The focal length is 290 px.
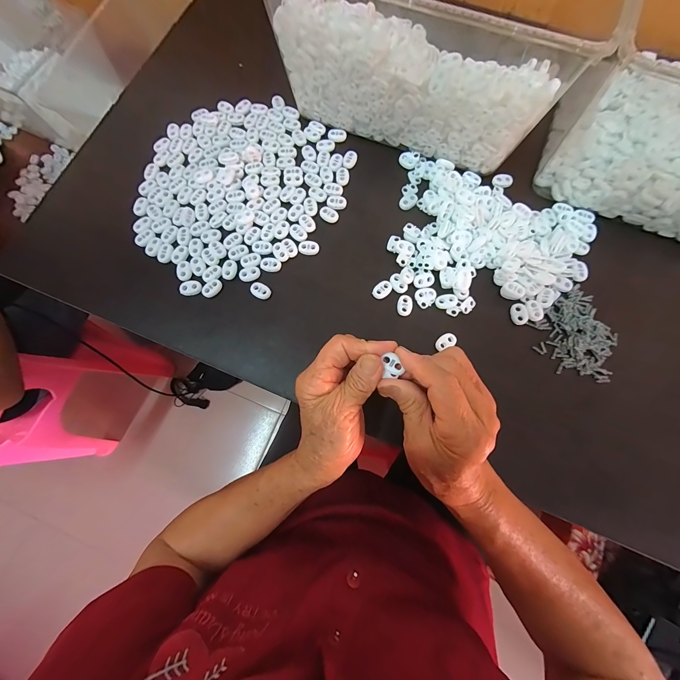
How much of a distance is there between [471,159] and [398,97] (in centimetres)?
10.5

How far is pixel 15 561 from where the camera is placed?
0.929m

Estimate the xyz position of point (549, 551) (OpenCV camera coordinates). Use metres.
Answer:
(0.162, 0.164, 0.226)

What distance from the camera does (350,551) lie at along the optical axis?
0.892 ft

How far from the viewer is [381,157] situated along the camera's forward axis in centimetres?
35.2

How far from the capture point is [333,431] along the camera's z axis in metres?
0.217

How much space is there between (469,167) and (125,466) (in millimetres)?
1272

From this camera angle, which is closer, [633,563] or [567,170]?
[567,170]

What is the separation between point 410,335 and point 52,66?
0.779 meters

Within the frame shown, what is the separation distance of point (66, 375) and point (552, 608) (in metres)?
0.971

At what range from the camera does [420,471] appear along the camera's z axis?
0.214 meters

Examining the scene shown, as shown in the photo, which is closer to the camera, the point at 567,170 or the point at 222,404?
the point at 567,170

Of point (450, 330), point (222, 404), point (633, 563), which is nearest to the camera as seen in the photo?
point (450, 330)

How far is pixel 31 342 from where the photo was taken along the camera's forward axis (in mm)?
644

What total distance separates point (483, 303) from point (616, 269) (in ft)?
0.499

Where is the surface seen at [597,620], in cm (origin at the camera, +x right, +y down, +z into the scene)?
(18.9, 20.5, 21.5)

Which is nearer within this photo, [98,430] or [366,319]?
[366,319]

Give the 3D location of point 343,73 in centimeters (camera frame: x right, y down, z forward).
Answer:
(0.4, -26.8, 29.4)

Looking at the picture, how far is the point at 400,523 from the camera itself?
13.28 inches

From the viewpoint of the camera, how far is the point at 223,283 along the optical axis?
319 millimetres

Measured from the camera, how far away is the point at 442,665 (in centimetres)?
19.9

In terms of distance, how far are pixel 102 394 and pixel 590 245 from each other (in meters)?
1.376

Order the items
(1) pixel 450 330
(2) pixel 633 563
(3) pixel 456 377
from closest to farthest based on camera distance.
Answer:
1. (3) pixel 456 377
2. (1) pixel 450 330
3. (2) pixel 633 563
